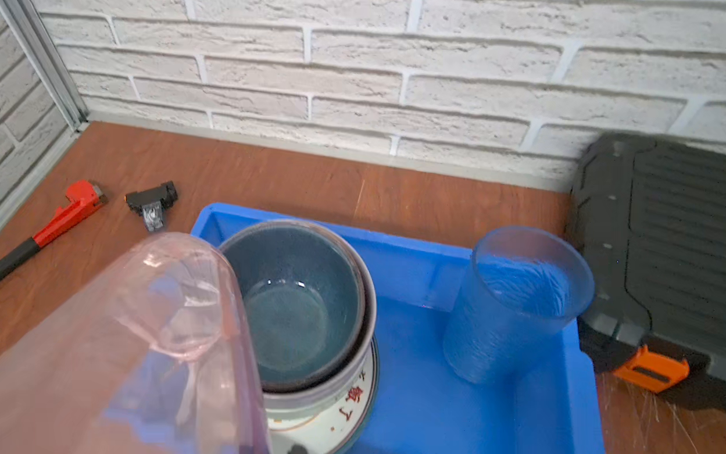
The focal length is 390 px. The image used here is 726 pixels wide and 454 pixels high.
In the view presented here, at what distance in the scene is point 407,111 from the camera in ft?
1.894

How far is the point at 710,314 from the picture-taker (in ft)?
1.347

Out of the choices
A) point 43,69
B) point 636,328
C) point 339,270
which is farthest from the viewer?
point 43,69

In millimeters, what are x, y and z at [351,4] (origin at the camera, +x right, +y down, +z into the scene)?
(-20, -248, 488)

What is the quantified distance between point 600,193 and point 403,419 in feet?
1.035

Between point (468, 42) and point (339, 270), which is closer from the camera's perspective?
point (339, 270)

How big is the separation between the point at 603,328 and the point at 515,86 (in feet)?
0.906

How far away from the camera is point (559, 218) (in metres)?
0.576

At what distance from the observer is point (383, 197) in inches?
22.80

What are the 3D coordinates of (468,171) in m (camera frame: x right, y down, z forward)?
(0.141, -0.073, 0.618)

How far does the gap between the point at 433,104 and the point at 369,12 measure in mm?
141

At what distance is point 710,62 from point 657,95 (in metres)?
0.043

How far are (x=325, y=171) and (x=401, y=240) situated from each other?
0.769 feet

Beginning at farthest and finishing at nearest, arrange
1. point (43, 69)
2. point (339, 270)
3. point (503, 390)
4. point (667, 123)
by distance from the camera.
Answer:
1. point (43, 69)
2. point (667, 123)
3. point (503, 390)
4. point (339, 270)

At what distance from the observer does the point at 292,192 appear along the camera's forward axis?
575 millimetres

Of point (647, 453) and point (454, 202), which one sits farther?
point (454, 202)

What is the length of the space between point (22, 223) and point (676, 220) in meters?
0.827

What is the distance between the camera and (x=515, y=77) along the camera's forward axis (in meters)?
0.524

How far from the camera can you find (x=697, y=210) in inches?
19.08

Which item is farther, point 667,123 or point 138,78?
point 138,78

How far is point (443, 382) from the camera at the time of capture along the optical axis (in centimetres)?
42.4

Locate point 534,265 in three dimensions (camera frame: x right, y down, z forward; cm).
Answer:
(14.4, 3.3, 38.7)

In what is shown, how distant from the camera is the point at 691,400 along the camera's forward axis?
0.415 meters
